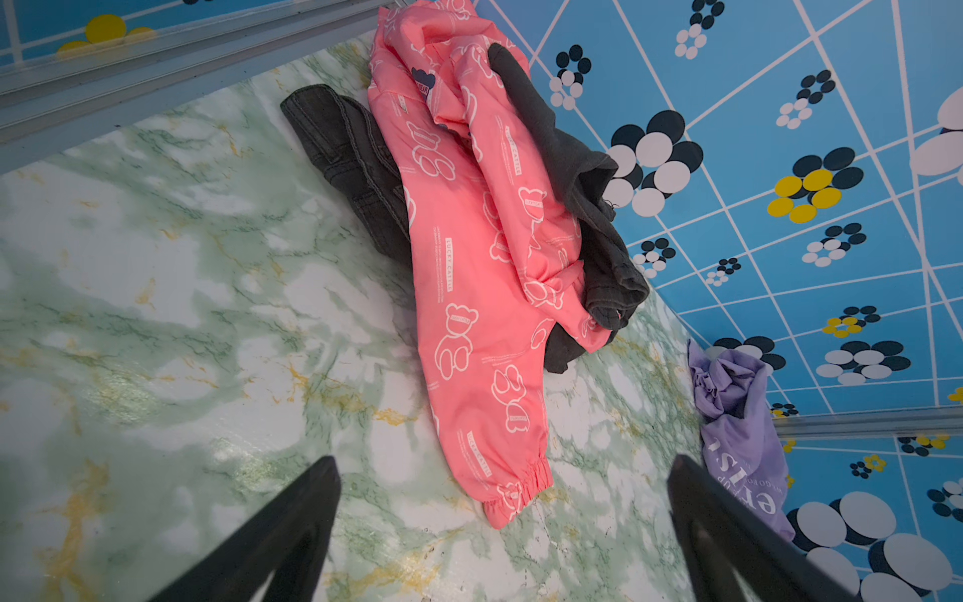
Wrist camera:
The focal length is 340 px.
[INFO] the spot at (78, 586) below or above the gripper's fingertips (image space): below
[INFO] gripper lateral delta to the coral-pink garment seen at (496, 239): 0.3 cm to the right
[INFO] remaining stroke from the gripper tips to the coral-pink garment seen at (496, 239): 22.4 cm
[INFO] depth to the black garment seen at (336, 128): 29.2 cm
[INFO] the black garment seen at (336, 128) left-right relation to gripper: left
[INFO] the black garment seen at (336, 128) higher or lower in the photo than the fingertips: higher
